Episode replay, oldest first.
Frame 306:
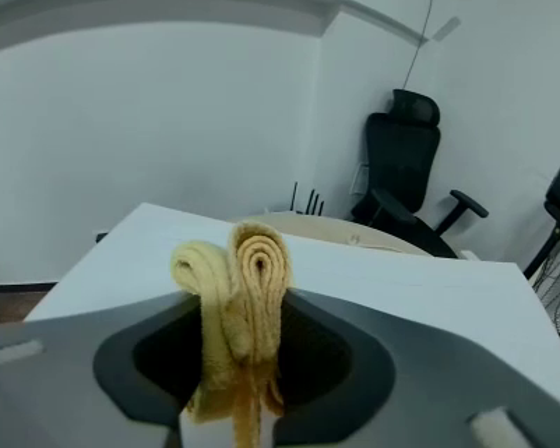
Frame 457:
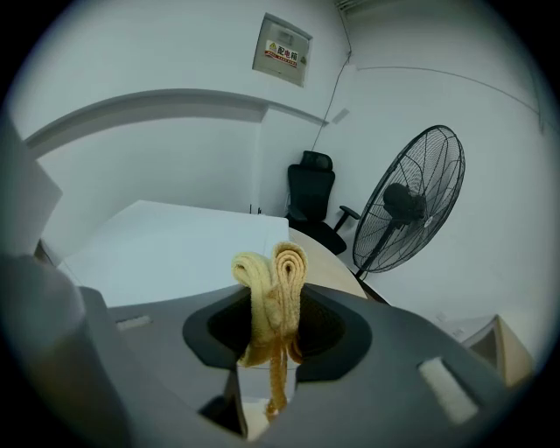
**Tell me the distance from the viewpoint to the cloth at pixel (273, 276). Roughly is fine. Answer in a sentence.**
The estimated depth of the cloth at pixel (273, 276) from the camera is 3 in.

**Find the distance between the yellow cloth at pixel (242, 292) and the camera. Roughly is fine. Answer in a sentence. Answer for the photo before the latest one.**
The distance between the camera and the yellow cloth at pixel (242, 292) comes out to 4 in.

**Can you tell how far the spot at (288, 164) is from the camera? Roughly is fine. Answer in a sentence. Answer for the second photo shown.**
Relative to the camera, the spot at (288, 164) sits at a depth of 47 in.

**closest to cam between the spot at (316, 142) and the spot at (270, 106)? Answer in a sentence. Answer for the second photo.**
Between the spot at (316, 142) and the spot at (270, 106), the one closer to the camera is the spot at (270, 106).

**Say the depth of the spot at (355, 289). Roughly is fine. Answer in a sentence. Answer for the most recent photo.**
The distance between the camera and the spot at (355, 289) comes out to 18 in.

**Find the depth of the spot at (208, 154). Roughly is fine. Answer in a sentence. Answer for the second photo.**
The spot at (208, 154) lies at roughly 35 in from the camera.

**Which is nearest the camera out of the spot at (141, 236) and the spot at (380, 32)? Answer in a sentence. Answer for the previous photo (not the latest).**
The spot at (141, 236) and the spot at (380, 32) differ in depth, and the closer of them is the spot at (141, 236).

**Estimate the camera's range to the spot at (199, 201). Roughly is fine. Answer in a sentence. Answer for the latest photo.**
Looking through the camera, the spot at (199, 201) is about 40 in away.

